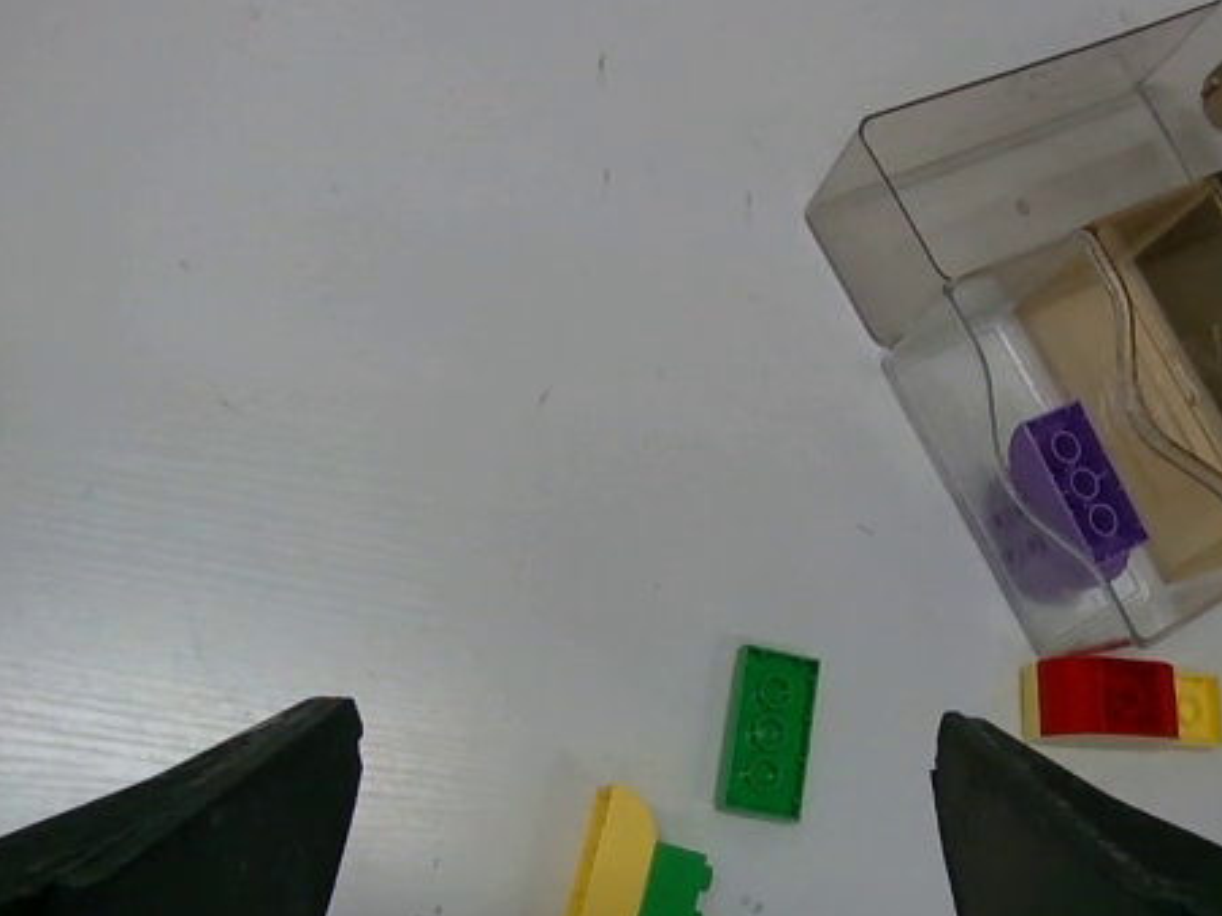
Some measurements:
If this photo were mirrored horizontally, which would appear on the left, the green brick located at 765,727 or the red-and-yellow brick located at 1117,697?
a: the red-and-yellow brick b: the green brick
a: the red-and-yellow brick

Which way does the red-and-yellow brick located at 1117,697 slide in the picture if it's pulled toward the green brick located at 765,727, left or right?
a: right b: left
b: left

